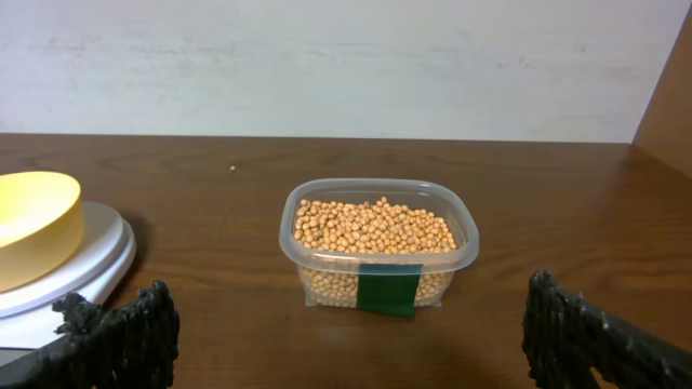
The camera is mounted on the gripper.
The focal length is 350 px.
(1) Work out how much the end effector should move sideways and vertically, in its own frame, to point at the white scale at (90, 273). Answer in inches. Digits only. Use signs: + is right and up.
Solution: (-8.0, -4.1)
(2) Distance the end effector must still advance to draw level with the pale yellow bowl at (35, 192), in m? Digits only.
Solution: 0.215
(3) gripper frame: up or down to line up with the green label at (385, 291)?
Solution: down
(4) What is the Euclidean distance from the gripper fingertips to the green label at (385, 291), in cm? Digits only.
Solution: 18.5
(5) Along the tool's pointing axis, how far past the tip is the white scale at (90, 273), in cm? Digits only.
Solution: 15.4
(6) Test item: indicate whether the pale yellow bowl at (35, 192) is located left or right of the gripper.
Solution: left
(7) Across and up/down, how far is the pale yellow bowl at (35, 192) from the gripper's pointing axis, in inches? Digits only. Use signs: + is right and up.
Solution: (-11.2, -2.4)
